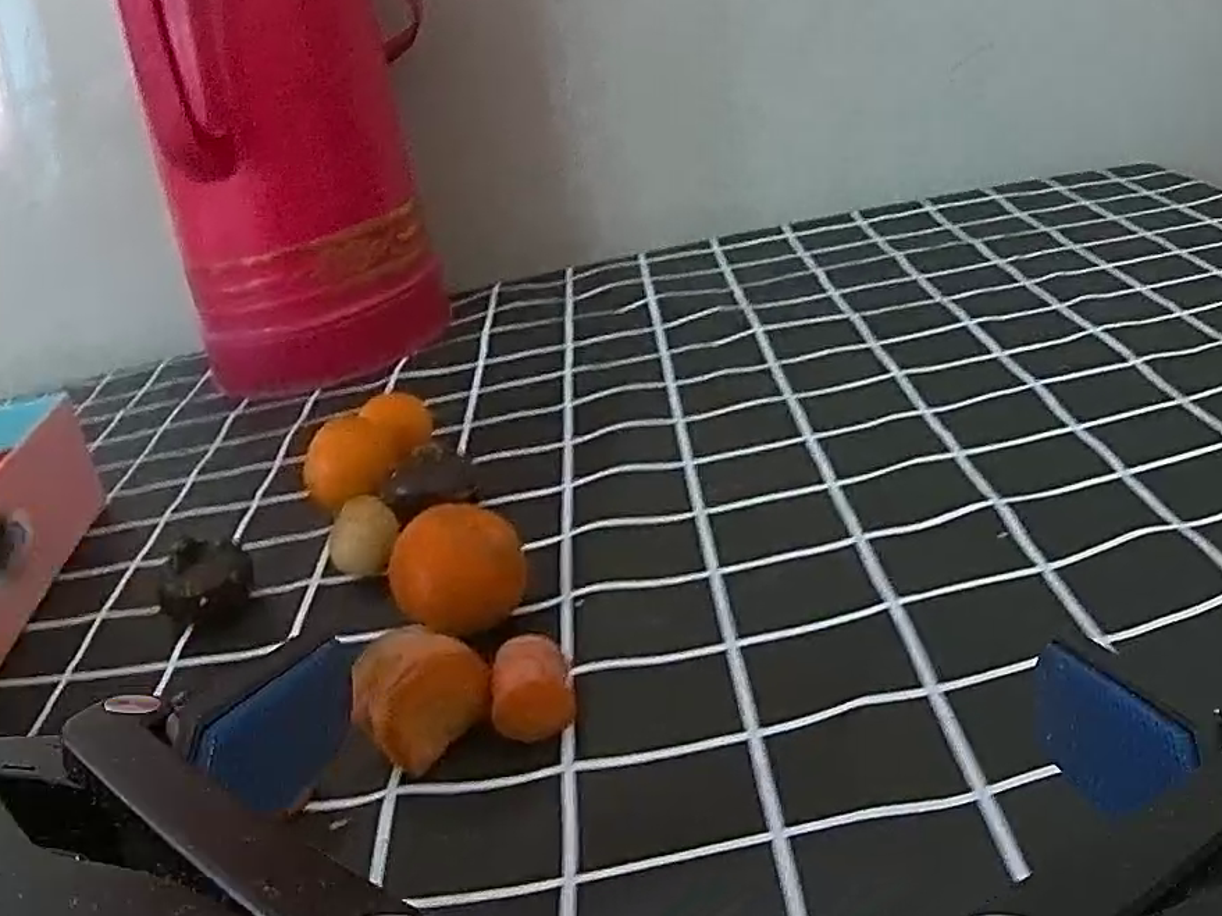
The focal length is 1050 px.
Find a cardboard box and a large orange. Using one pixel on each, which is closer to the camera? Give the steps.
Cardboard box: pixel (20, 458), depth ≈ 35.7 cm
Large orange: pixel (460, 563), depth ≈ 29.1 cm
Depths: 29.1 < 35.7
Closer to the camera: large orange
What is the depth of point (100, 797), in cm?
7.3
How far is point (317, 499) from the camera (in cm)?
37.8
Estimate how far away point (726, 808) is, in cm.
22.2
